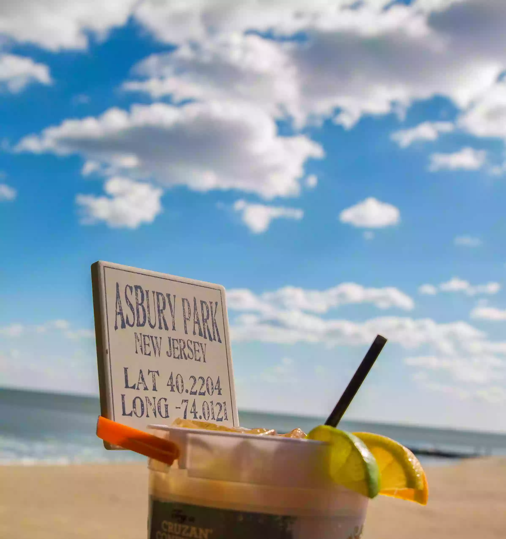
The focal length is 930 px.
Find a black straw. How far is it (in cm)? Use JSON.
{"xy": [356, 381], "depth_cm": 57.7}
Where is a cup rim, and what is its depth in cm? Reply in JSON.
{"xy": [234, 434], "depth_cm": 51.8}
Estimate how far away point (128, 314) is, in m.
0.642
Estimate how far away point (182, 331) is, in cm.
67.3
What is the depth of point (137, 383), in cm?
62.9
